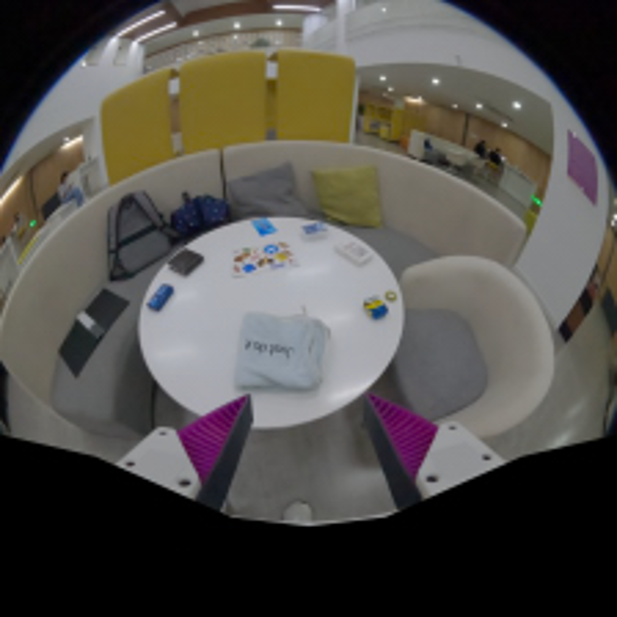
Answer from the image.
**From where this photo was taken, how far away is the spot at (268,243)? Roughly is fine.**
Approximately 85 cm.

**What's the range from the camera to the spot at (274,425)? Roughly is fine.**
Roughly 45 cm.

**Which is nearer to us in this shot, the spot at (290,169) or the spot at (480,144)?**
It's the spot at (290,169).

**Between the spot at (282,329) and the spot at (163,213), which is at greater depth?**
The spot at (163,213) is the more distant one.

**How far off is the spot at (274,425) from the spot at (163,213)? Roughly is fine.**
Somewhere around 145 cm.

**Is the spot at (389,502) at less than 40 cm from the camera? (yes/no)**
no

